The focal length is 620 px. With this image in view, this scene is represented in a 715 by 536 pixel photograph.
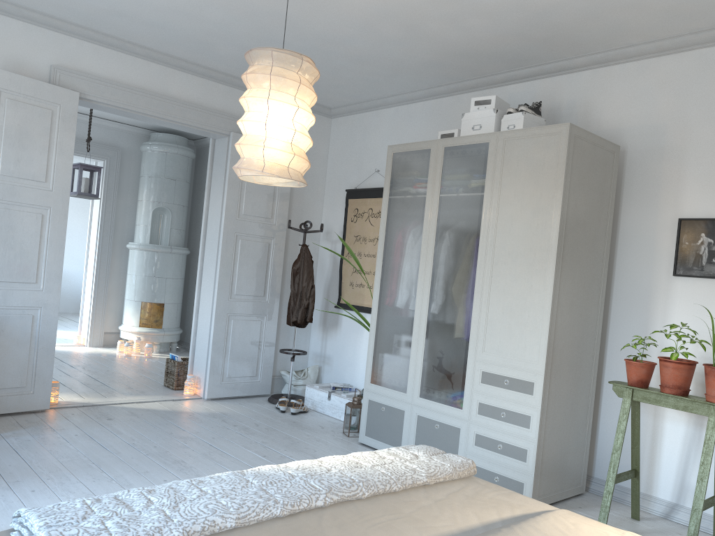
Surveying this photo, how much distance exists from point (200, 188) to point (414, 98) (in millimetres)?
4045

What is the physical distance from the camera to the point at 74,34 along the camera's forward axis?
451 centimetres

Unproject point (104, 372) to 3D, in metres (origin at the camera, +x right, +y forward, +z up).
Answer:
(-2.53, 6.20, -0.93)

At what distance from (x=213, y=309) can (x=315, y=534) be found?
13.4 ft

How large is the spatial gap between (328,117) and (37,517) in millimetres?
5218

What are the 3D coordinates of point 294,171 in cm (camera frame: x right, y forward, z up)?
(-27, 261, 46)

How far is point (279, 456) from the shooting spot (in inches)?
158

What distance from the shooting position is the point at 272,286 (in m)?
5.75

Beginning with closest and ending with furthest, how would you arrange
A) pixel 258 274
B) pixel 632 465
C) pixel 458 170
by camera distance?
pixel 632 465 → pixel 258 274 → pixel 458 170

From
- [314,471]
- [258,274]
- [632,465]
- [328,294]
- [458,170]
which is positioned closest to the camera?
[314,471]

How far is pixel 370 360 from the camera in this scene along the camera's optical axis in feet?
14.7

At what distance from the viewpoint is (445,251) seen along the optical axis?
20.9 feet

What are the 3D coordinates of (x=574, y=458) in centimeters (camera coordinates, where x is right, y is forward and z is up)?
(131, 374, -109)

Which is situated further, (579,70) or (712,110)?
(579,70)

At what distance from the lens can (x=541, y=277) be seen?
3.49m

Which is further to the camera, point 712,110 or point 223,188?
point 223,188

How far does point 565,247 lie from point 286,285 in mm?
3098

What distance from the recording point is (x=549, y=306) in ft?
11.3

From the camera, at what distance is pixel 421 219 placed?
7039 millimetres

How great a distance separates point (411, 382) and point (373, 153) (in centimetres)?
241

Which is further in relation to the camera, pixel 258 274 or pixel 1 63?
pixel 258 274

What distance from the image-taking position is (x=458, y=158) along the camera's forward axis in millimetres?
6834

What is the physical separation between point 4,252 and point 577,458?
3.97 meters
